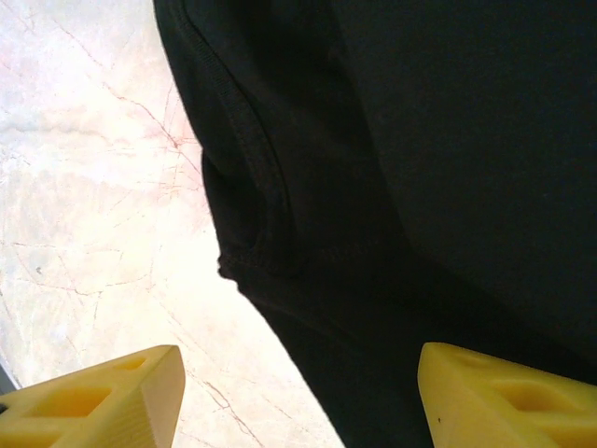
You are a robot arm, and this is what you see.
Q1. Is the spot at (x=394, y=357) less than 7.8 centimetres out from the lens? Return JSON.
A1. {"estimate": false}

Q2. Is the spot at (x=295, y=315) less than 20 centimetres out from the lens? Return JSON.
A2. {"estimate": true}

Q3. Is the spot at (x=38, y=210) less than 8 centimetres out from the lens? Return JSON.
A3. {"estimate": false}

Q4. Is the spot at (x=53, y=296) less than 7 centimetres out from the lens? Return JSON.
A4. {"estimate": false}

Q5. Is the spot at (x=326, y=113) less than 4.3 centimetres out from the lens? Return JSON.
A5. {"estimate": false}

